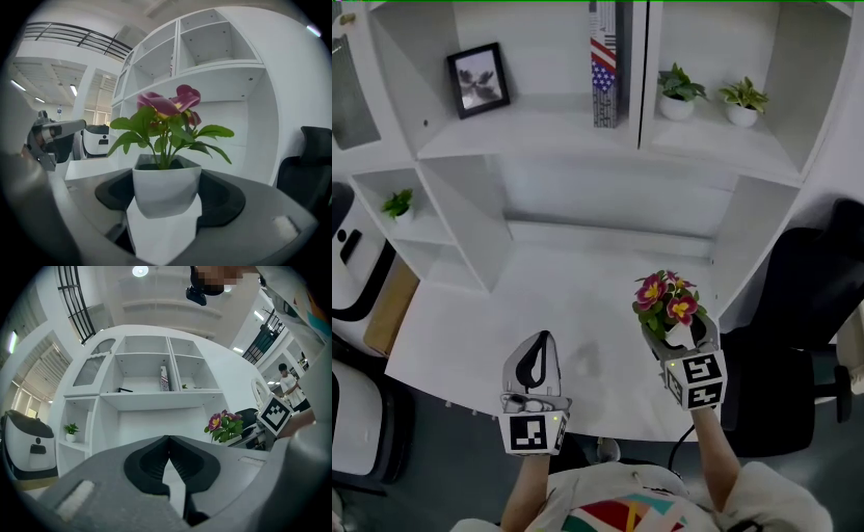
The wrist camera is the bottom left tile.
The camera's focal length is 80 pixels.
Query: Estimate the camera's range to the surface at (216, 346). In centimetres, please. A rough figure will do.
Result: 123
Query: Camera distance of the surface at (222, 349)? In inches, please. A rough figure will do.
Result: 48
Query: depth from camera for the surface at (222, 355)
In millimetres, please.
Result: 1090
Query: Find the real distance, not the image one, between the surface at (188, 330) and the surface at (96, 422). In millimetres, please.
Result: 5417
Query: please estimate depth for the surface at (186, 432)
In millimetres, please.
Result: 564
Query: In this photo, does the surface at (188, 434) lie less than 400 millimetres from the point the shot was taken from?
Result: No.
